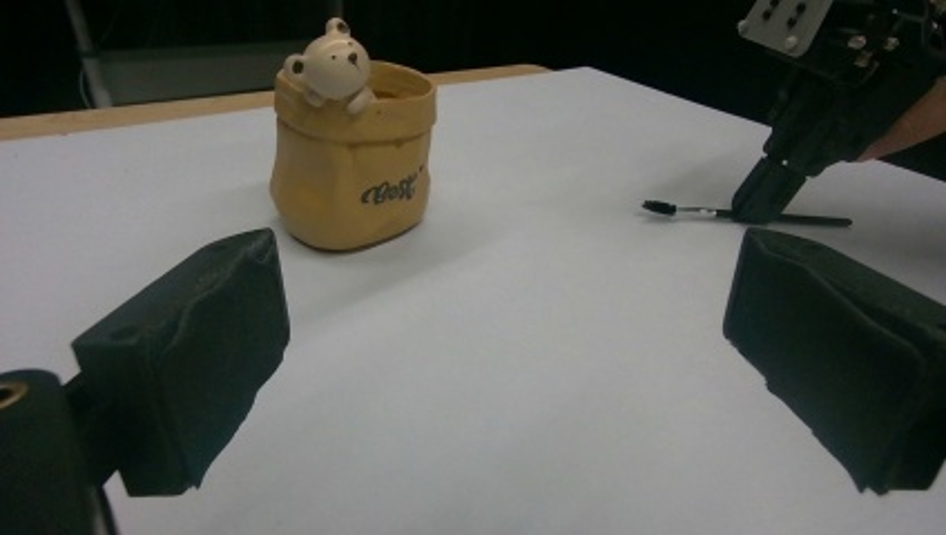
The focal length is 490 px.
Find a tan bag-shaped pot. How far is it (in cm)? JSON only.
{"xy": [349, 183], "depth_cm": 22.7}
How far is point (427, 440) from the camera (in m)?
0.167
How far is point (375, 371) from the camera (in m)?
0.190
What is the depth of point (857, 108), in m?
0.268
